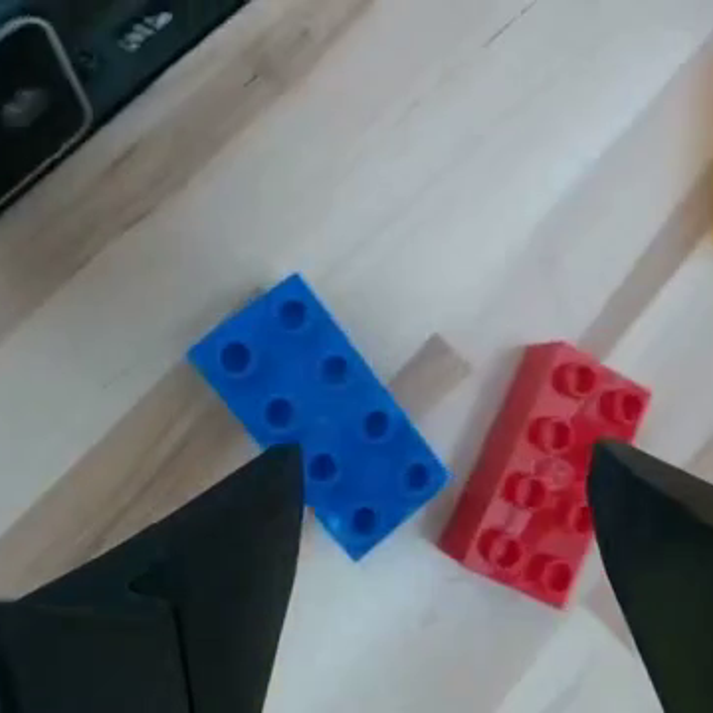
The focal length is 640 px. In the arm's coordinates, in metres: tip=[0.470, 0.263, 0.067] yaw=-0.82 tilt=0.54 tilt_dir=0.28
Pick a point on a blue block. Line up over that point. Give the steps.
Blue block: pixel (317, 412)
Going straight down, the gripper lands at: (382, 460)
Error right in the image ≈ -0.015 m
Error up in the image ≈ 0.011 m
Image right, in the arm's axes = (cos(yaw), sin(yaw)) = (cos(-0.82), sin(-0.82)) = (0.682, -0.731)
Image up, in the arm's axes = (-sin(yaw), cos(yaw)) = (0.731, 0.682)
Move = error right · image right + error up · image up = -0.015 · (0.682, -0.731) + 0.011 · (0.731, 0.682) = (-0.002, 0.018) m
Goal = tip + move = (0.470, 0.263) + (-0.002, 0.018) = (0.468, 0.281) m
Distance to move = √((-0.002)² + 0.018²) = 0.018 m
Lined up already (within 0.02 m)? 0.018 < 0.02, so yes
